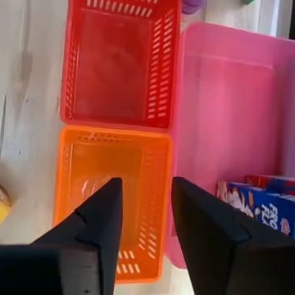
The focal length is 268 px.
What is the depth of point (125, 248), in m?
0.319
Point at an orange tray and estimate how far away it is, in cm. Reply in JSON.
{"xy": [138, 188], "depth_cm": 32.5}
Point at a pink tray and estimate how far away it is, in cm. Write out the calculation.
Pixel: (251, 123)
Edge pixels: (244, 175), (256, 33)
Size in pixels = √((256 − 244)² + (175 − 33)²) = 143 px
Physical size ≈ 17.9 cm
Depth = focal length × physical size / size in pixels = 268 × 17.9 / 143 = 33.5 cm
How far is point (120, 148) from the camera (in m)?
0.318
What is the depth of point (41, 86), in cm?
29.8
